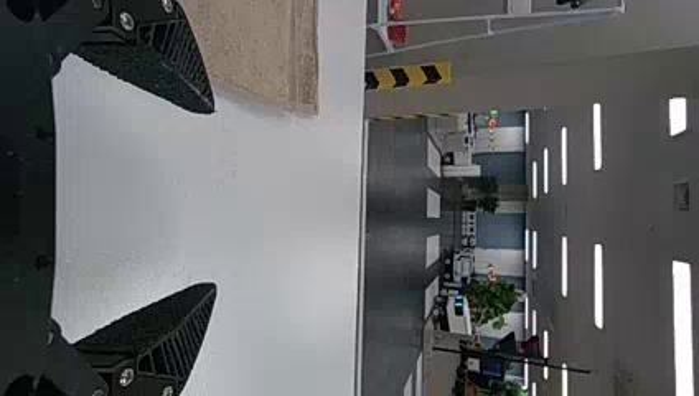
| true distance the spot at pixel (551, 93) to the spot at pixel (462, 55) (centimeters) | 73 |
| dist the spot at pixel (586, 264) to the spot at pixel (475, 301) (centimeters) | 313 |
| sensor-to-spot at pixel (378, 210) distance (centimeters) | 364 |
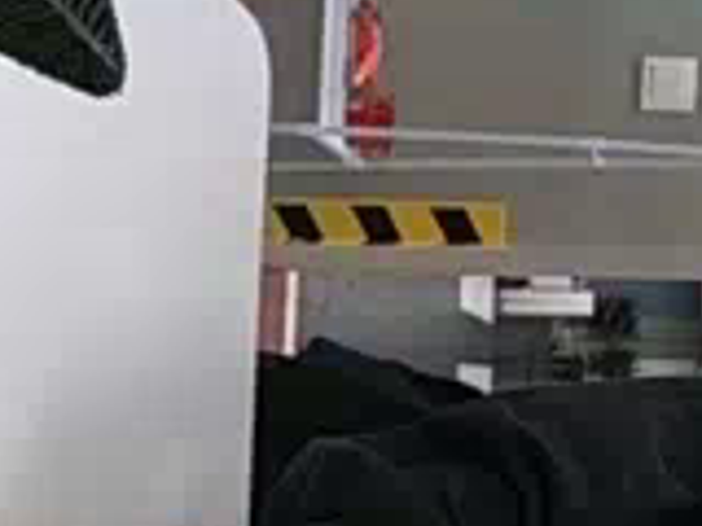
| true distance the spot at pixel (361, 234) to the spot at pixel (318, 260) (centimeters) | 47 |
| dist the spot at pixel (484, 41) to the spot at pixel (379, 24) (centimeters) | 28 |
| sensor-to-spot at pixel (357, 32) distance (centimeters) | 209 |
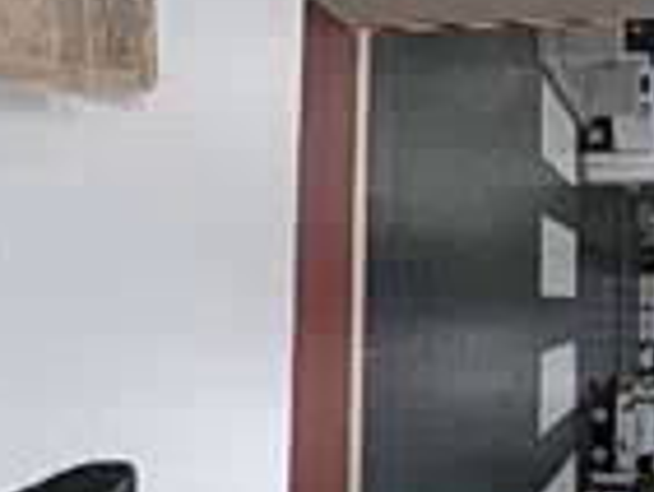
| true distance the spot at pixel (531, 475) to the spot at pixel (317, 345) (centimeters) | 397 |
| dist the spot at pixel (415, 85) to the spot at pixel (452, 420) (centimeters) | 150 |
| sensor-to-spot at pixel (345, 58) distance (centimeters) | 310 |
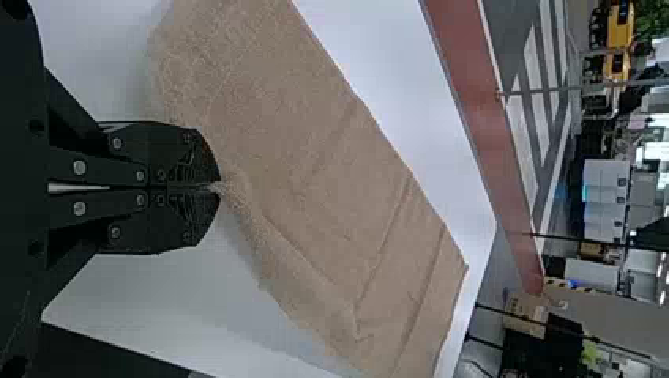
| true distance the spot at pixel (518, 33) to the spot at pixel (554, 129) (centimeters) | 298 |
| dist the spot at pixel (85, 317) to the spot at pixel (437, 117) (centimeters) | 60 |
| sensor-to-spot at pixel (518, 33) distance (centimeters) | 395 |
